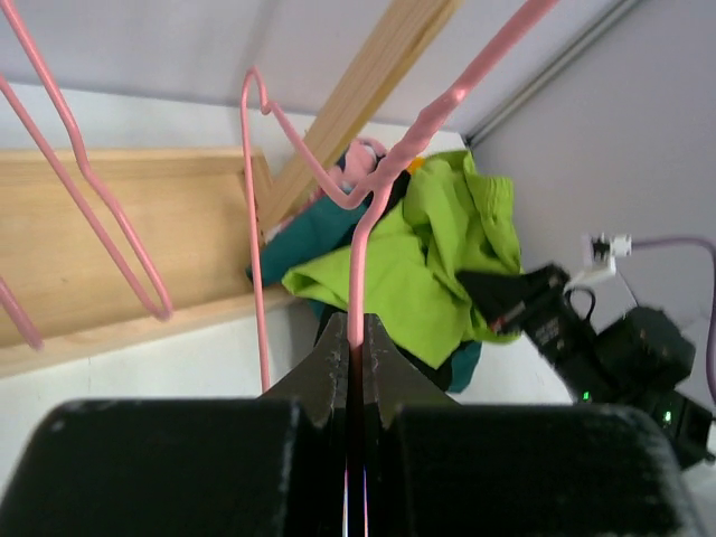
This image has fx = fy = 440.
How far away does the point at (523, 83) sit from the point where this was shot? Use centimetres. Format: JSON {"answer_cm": 93.4}
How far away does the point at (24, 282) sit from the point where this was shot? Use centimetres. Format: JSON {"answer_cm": 47.5}
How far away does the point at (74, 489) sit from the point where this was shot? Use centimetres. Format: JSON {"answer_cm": 2.9}
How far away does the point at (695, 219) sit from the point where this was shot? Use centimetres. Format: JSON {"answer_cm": 72.5}
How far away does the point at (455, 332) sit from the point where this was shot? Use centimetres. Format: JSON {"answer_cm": 57.3}
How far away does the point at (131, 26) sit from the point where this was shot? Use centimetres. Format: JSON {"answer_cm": 54.4}
